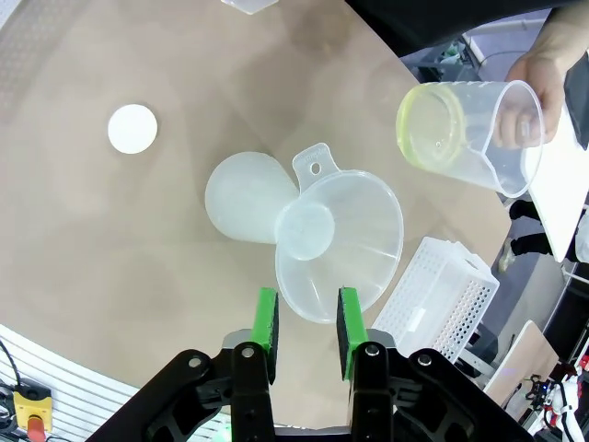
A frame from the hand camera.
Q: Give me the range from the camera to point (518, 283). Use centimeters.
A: 258.1
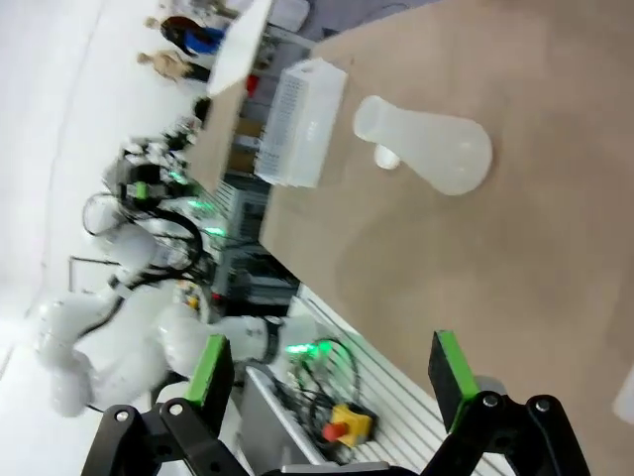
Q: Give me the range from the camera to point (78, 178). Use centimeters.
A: 329.1
